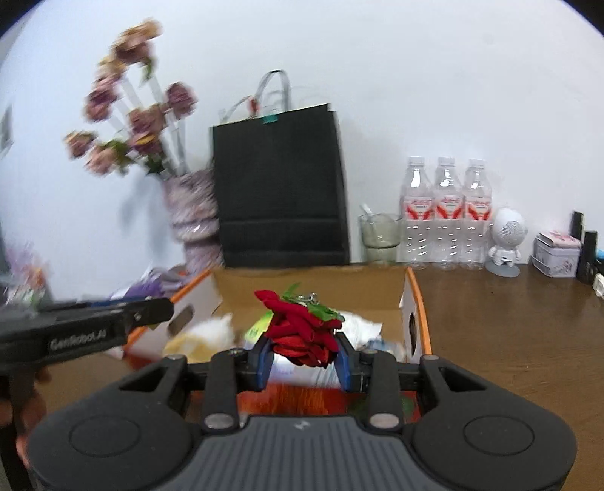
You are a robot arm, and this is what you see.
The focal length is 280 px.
the spot at x=245, y=362/the box at x=211, y=332 farther from lens: box at x=211, y=332
the red fabric rose at x=299, y=328/the spot at x=496, y=254 farther from lens: spot at x=496, y=254
the spot at x=165, y=244/the spot at x=472, y=457 farther from lens: spot at x=165, y=244
